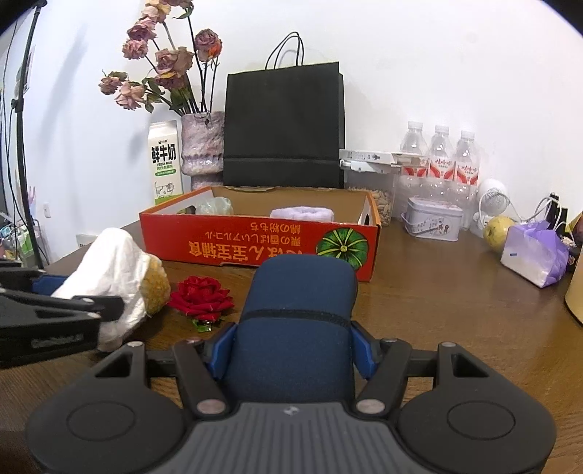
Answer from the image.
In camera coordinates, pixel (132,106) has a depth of 45.3 cm.
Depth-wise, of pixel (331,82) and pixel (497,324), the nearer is pixel (497,324).
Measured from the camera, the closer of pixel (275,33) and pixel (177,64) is pixel (177,64).
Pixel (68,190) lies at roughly 93.8 cm from the camera.
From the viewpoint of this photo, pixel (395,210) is 54.4 cm away.
